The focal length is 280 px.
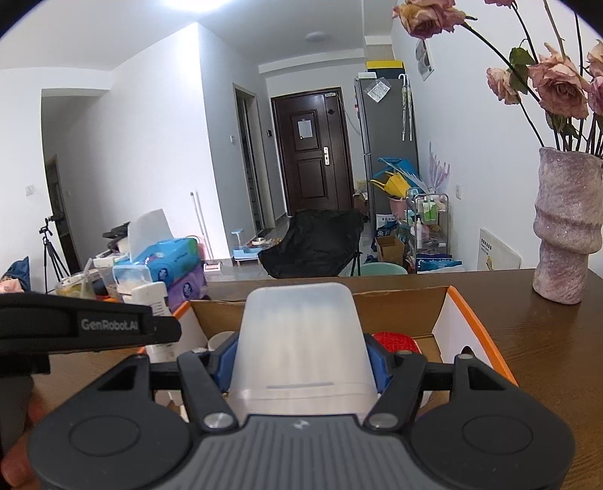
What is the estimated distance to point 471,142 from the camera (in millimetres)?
1179

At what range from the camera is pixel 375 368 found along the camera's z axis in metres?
0.104

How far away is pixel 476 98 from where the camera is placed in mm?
972

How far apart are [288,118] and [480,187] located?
3.855m

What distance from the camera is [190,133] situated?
238.7 centimetres

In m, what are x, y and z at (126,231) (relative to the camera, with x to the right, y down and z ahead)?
(-0.332, -0.078, 0.449)

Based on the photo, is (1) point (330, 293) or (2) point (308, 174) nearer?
(1) point (330, 293)

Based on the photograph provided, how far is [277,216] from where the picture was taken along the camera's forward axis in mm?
4464

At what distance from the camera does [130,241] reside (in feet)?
1.222

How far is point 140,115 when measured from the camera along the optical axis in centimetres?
235.9

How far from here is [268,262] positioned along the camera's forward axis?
1.576m

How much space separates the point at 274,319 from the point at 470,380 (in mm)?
85

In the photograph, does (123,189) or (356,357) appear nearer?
(356,357)

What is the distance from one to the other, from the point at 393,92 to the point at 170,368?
304.1cm

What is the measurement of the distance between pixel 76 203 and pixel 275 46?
3.606m

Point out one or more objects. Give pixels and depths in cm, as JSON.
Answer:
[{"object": "translucent container", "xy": [302, 339], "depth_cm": 11.4}]

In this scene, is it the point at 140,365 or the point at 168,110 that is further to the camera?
the point at 168,110

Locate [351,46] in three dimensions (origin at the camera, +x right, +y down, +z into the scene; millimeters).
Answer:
(720, -3365, 3117)
